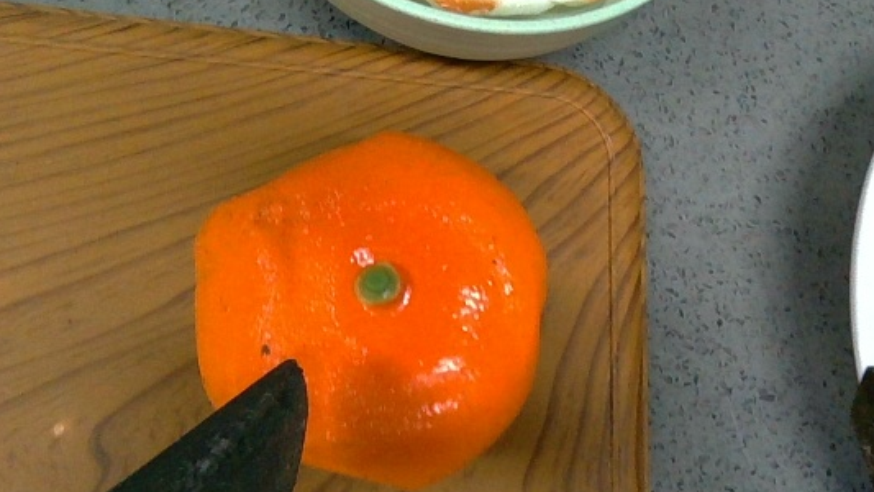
[INFO] L/R of the orange seen at (386, 266) w.r.t. gripper: Left
[INFO] end effector to the orange seen at (386, 266) axial: 2.2 centimetres
[INFO] up-down alignment to the orange seen at (386, 266), tool frame: 0.9 centimetres up
